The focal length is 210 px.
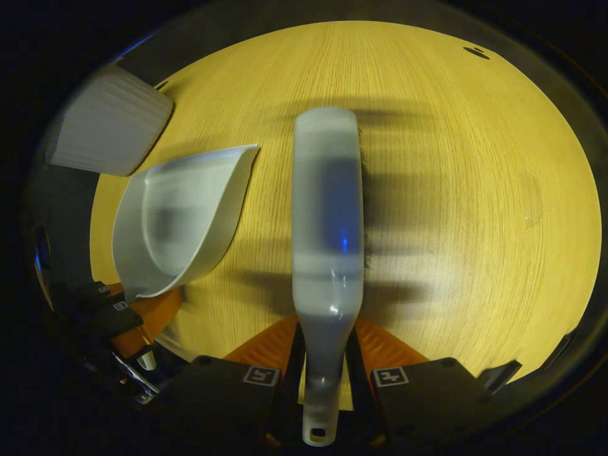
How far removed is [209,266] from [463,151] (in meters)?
0.24

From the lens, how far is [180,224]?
0.19 meters

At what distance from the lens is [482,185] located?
107 millimetres

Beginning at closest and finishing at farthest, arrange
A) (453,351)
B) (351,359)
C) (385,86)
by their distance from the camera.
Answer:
(351,359) < (453,351) < (385,86)

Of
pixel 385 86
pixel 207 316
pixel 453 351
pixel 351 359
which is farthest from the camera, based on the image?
pixel 207 316

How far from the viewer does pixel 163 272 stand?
0.19 metres

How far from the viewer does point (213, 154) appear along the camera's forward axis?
184 mm

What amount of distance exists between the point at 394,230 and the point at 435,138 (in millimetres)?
94

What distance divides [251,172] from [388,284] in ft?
0.49

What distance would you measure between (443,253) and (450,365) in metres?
0.09

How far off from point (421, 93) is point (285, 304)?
0.813 feet

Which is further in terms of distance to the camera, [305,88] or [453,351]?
[305,88]

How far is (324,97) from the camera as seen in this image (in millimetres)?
153

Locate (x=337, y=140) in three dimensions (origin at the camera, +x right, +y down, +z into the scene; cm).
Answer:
(1.7, -5.6, 10.2)

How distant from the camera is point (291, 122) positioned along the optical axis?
0.522 ft

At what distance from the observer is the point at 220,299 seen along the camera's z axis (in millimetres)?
165

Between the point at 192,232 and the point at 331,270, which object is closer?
the point at 331,270

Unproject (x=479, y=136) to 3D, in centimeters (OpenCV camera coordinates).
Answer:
(14.8, -9.4, 10.7)

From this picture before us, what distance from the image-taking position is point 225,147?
0.18 m

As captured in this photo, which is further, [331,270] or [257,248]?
[257,248]

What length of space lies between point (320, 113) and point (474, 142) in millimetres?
131

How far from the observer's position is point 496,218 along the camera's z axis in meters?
0.10

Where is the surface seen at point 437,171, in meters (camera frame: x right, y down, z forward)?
(0.097, -0.049, 0.120)
